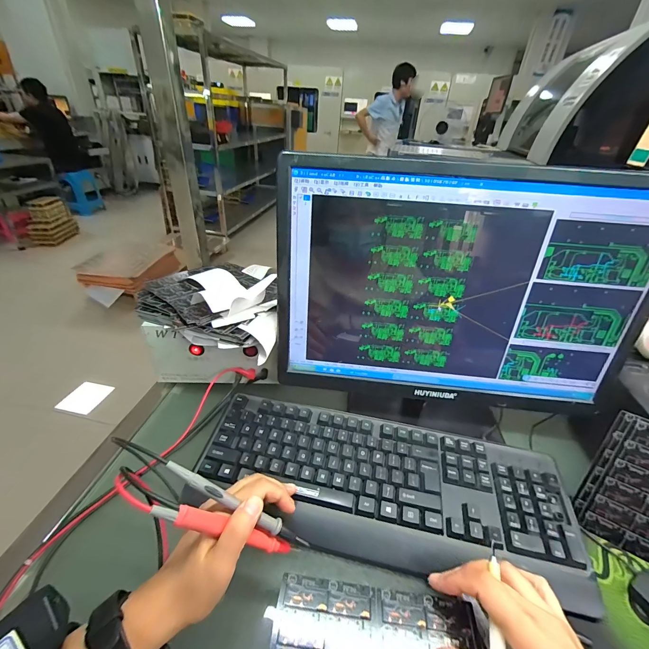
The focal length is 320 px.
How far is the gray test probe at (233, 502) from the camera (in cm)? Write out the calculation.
Opposite edges: (165, 466), (308, 545)
Physical span ≈ 14.0 cm
Span in the image = √((308 − 165)² + (545 − 466)²) = 163 px
Depth = focal length × physical span / span in the image = 320 × 14.0 / 163 = 27.5 cm
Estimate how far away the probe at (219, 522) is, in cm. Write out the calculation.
Opposite edges: (151, 505), (289, 545)
Physical span ≈ 11.8 cm
Span in the image = √((289 − 151)² + (545 − 505)²) = 144 px
Depth = focal length × physical span / span in the image = 320 × 11.8 / 144 = 26.2 cm
